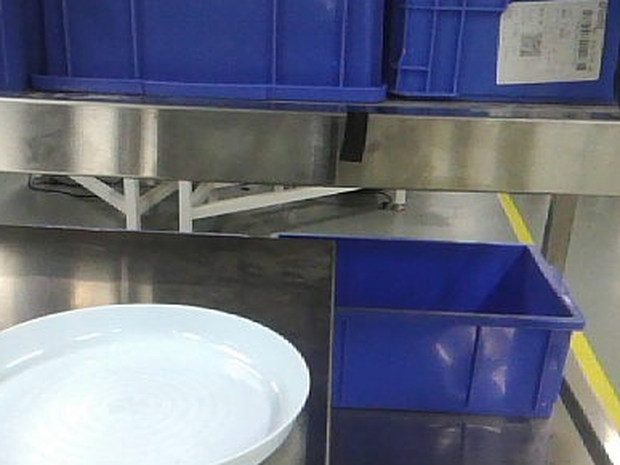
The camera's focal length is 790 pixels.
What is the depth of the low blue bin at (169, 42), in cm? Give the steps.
True span ≈ 32.0 cm
Opposite edges: (47, 42), (382, 42)
Span in pixels = 382 − 47 = 335 px
Depth = focal length × true span ÷ span in pixels = 790 × 32.0 ÷ 335 = 75.5 cm
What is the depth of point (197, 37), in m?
0.756
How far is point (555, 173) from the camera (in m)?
0.616
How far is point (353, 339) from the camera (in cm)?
112.9
